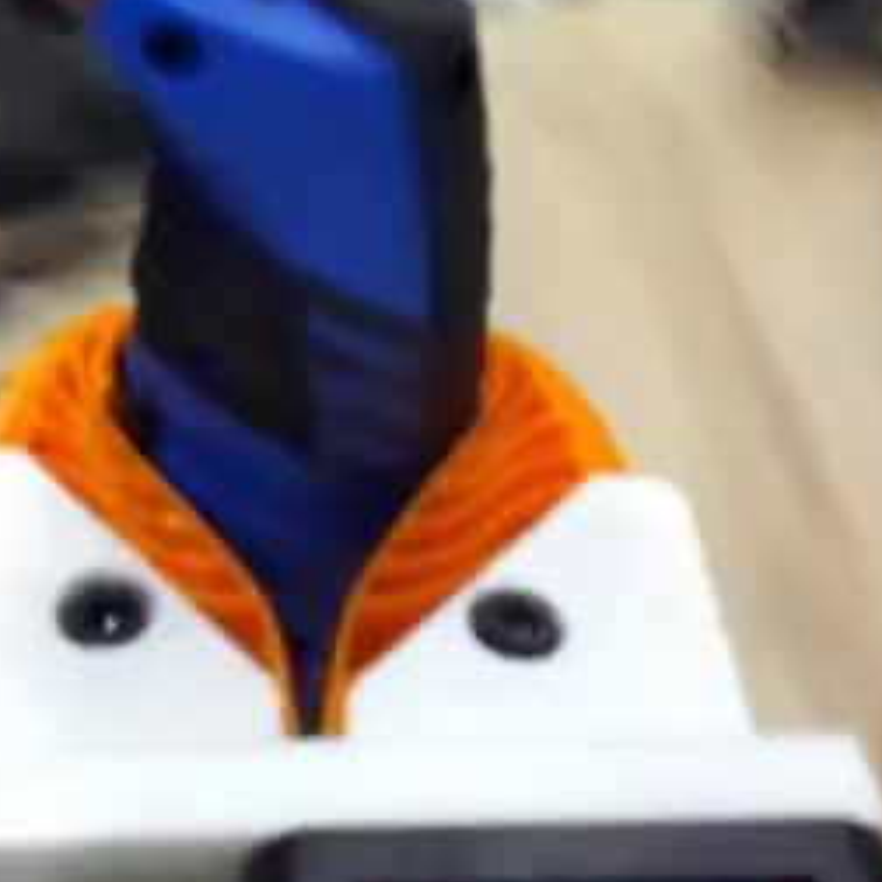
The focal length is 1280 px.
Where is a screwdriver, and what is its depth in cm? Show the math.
Position in the image: (306, 292)
Endpoints: (126, 348), (485, 318)
Apparent size = √((485 − 126)² + (348 − 318)²) = 360 px
Physical size ≈ 4.7 cm
Depth = focal length × physical size / apparent size = 1280 × 4.7 / 360 = 16.7 cm
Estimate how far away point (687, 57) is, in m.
0.831
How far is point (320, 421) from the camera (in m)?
0.165
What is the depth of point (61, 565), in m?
0.134
